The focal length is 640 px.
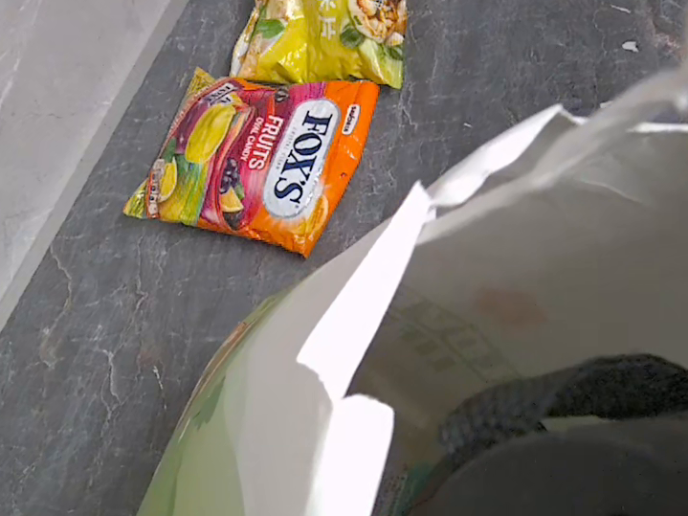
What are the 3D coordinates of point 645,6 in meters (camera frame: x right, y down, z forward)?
(0.202, -0.155, 0.483)

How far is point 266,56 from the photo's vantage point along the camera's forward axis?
1.676ft

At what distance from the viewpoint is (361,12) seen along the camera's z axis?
485 millimetres

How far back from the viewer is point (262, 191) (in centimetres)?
45.2

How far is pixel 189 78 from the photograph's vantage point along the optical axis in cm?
57.1

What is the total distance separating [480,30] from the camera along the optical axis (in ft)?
1.684

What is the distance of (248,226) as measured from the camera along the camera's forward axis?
44.7cm

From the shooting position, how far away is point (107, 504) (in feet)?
1.264

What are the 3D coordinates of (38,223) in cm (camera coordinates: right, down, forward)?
(-25.8, -2.5, 53.0)

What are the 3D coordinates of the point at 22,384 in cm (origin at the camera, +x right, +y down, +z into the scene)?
(-23.8, 8.8, 44.8)

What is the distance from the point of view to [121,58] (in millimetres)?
604

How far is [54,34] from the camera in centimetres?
53.6
